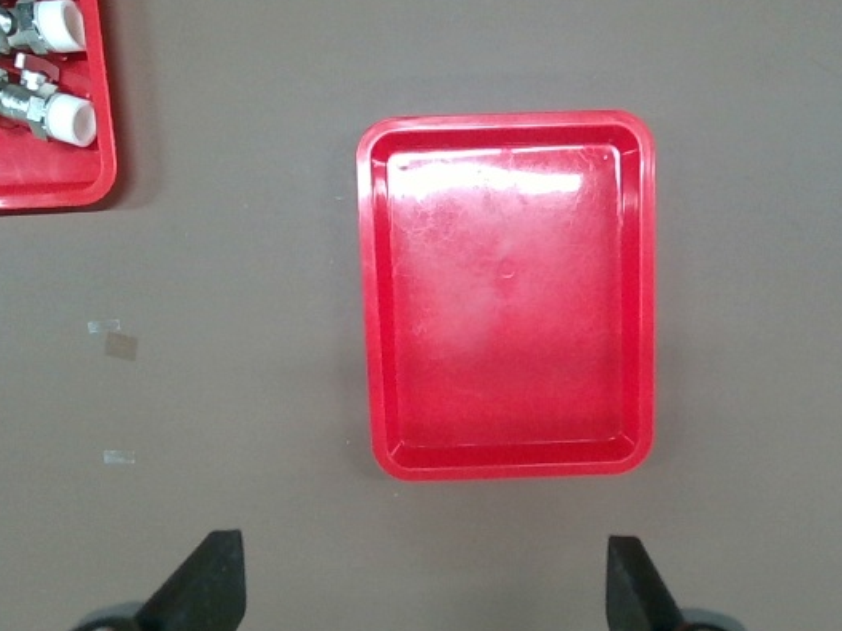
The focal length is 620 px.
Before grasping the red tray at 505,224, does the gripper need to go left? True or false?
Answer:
false
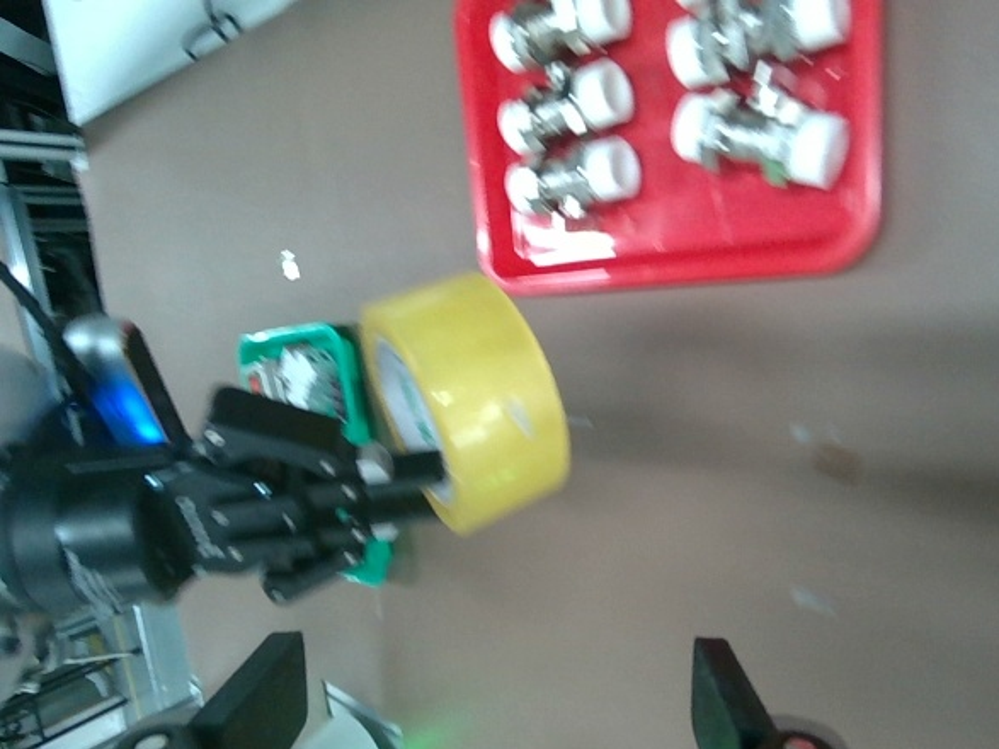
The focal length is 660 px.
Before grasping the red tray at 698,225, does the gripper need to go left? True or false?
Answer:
false
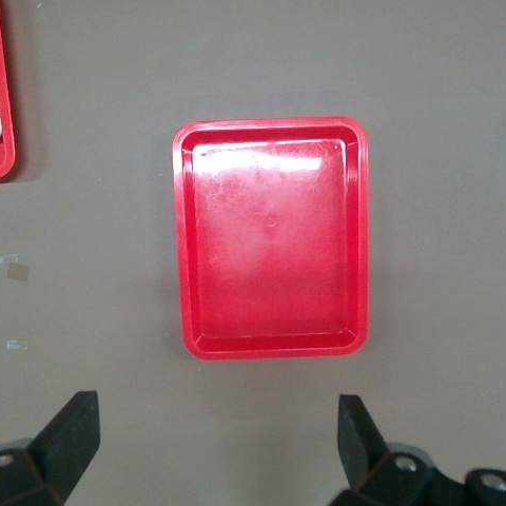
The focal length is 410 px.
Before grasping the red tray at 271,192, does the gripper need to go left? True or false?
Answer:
false
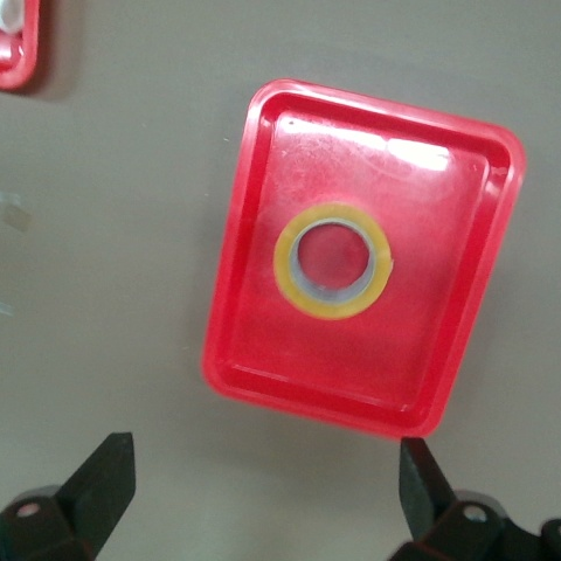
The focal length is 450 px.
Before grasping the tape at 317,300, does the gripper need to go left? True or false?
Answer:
false
